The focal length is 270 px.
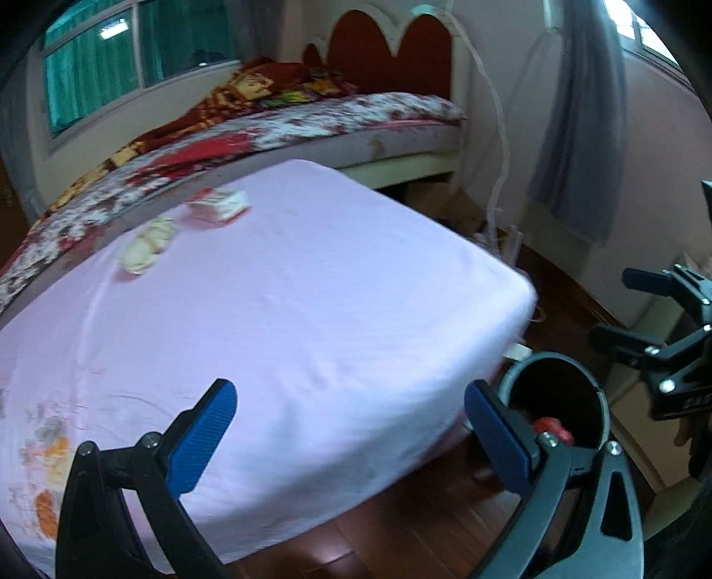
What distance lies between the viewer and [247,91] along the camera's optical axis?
100.8 cm

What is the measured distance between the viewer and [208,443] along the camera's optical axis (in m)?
0.08

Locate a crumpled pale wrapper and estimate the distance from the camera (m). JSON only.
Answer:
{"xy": [147, 245], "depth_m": 0.305}

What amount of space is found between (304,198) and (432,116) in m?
0.70

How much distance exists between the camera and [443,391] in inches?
7.85

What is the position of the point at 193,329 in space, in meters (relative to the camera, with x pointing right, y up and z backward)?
(-0.144, -0.024, -0.227)

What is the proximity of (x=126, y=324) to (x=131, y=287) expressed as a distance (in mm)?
74

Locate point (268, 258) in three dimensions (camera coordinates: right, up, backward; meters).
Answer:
(-0.086, 0.049, -0.289)

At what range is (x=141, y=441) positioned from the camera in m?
0.06

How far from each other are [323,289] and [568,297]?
0.99 meters

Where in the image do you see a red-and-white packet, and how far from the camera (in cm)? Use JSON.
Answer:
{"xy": [220, 205], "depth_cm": 34.3}

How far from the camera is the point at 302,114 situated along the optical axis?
0.63 m

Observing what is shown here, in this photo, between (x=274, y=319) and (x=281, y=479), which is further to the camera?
(x=274, y=319)

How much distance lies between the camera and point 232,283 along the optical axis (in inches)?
10.48

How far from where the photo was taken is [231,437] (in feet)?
0.52

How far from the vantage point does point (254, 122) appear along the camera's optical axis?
0.70 meters

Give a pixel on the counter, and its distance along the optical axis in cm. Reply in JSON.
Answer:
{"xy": [311, 290], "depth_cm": 24.8}

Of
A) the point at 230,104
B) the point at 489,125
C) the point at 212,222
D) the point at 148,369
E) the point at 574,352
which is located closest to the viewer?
the point at 148,369

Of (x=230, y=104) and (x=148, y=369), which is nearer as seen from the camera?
(x=148, y=369)

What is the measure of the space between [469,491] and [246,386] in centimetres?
54.0

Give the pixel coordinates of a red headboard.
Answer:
(365, 55)
